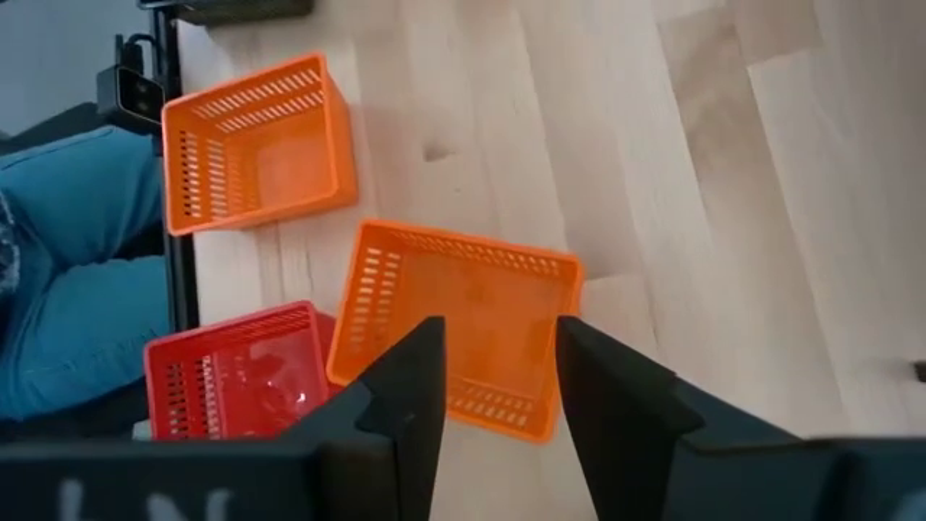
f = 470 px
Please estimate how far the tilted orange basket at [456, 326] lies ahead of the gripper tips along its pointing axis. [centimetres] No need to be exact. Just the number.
22
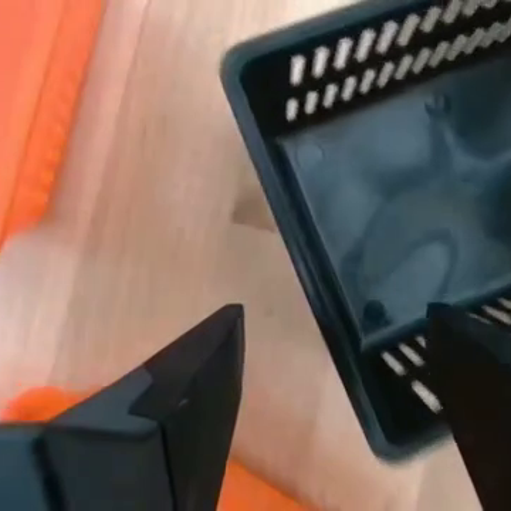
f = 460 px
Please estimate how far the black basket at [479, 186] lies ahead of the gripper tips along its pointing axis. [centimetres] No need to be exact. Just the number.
8
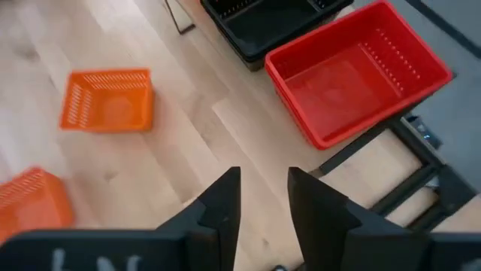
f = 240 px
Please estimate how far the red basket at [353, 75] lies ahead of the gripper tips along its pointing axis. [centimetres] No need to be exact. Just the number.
22
